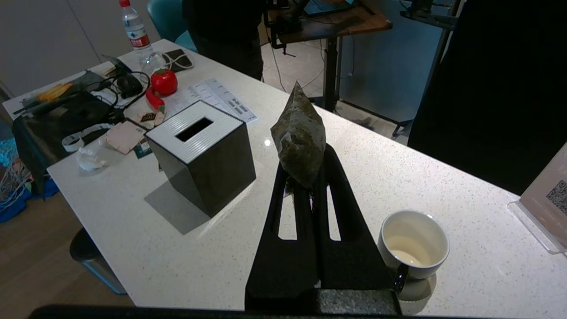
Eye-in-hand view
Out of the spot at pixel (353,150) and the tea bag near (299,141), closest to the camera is the tea bag near (299,141).
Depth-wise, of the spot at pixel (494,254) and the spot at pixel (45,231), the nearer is the spot at pixel (494,254).
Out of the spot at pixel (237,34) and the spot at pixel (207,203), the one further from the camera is the spot at pixel (237,34).
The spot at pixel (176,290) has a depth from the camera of 18.2in.
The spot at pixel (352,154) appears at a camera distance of 25.4in.
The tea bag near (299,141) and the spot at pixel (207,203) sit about 18.6in from each other.
